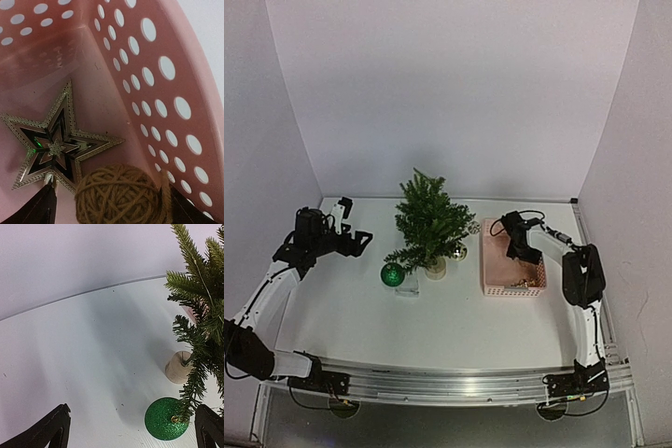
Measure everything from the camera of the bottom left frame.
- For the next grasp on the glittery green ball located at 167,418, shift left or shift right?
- Right
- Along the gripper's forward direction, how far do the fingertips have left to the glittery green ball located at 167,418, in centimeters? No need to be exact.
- 7 centimetres
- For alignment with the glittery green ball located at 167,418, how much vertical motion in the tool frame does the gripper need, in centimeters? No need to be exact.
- 11 centimetres down
